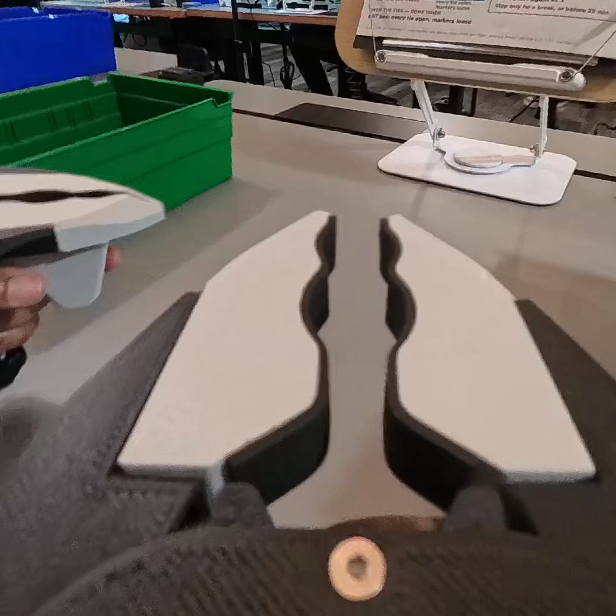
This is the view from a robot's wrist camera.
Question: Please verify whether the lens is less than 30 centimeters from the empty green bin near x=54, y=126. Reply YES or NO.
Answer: NO

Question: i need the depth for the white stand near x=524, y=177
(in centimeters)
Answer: 53 centimeters from the camera.

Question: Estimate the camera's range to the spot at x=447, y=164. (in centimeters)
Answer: I'd estimate 57 centimeters.

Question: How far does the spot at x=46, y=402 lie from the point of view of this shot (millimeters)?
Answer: Maybe 320 millimeters.

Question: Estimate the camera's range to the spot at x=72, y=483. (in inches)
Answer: The depth is 3 inches.

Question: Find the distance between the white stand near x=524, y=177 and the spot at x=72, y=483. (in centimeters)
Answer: They're about 58 centimeters apart.

